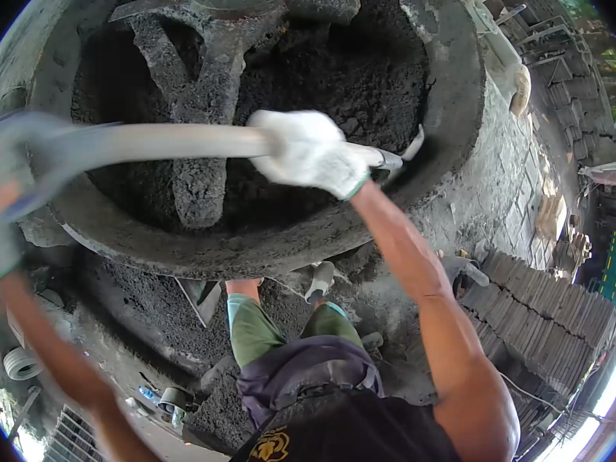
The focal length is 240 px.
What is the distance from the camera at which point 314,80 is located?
66.4 centimetres

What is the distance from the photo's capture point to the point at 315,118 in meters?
0.280

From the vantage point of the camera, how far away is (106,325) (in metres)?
1.288

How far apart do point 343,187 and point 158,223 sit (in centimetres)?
57.3

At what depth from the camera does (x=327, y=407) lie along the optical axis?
270 millimetres

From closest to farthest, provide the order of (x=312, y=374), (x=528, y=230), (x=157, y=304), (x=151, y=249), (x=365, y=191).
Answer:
(x=365, y=191) < (x=312, y=374) < (x=151, y=249) < (x=157, y=304) < (x=528, y=230)

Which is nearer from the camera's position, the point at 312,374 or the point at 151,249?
the point at 312,374

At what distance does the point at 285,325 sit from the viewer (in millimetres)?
1571

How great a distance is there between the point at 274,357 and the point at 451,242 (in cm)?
164.6

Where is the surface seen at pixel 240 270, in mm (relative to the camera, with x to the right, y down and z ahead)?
(-133, 78, 450)

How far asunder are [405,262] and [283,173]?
0.658ft

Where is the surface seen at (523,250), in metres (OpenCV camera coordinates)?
(2.629, 0.228, 1.984)

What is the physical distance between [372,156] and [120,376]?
2.442 metres

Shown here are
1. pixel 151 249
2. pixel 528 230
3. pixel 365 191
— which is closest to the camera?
pixel 365 191

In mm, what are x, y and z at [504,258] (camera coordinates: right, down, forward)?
(1694, 230, 1515)

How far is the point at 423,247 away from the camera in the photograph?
29.5 cm

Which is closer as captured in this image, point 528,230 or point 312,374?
point 312,374

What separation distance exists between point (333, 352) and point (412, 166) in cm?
55.4

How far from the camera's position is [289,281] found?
1243 mm

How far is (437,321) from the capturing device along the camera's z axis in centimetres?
23.9

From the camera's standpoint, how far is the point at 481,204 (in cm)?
164.7

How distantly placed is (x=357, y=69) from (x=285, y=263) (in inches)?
27.65

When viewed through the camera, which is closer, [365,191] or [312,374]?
[365,191]
